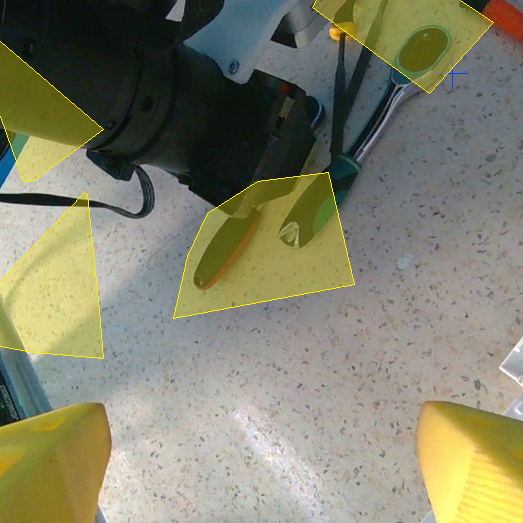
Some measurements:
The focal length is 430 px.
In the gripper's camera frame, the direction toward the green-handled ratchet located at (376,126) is up.
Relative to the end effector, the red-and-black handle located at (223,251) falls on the left.
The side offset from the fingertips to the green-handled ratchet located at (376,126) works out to 7 cm right.
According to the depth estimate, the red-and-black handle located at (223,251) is 29 cm from the camera.
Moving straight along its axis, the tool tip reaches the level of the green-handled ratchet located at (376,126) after 20 cm.
